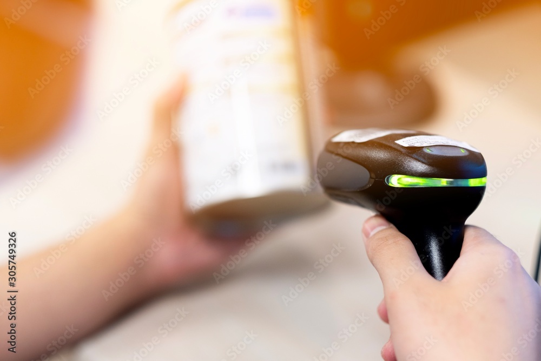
measured distance the black barcode scanner seen at <408, 185> to the green scanner light seen at <431, 182>	1.1 cm
farther object (the spot at <51, 221> | the green scanner light)	the spot at <51, 221>
estimated 3D distance, the spot at <51, 221> to the spot at <224, 0>	19.9 cm
point-to-point distance the spot at <529, 253>–the spot at <453, 238>	14.4 cm
the black barcode scanner seen at <408, 185> depth (from camera)	24.7 cm
